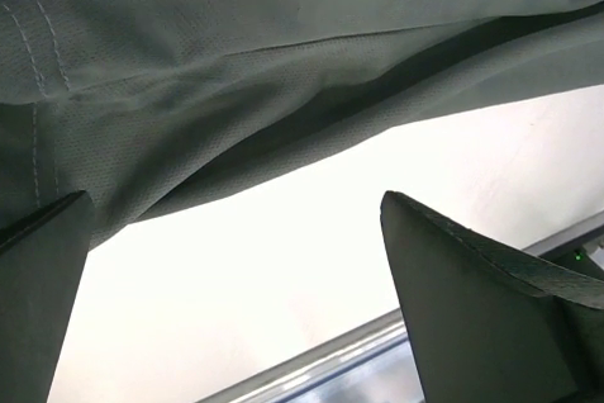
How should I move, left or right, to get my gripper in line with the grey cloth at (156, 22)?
Left.
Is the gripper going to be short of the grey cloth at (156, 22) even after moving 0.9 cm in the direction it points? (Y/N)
Y.
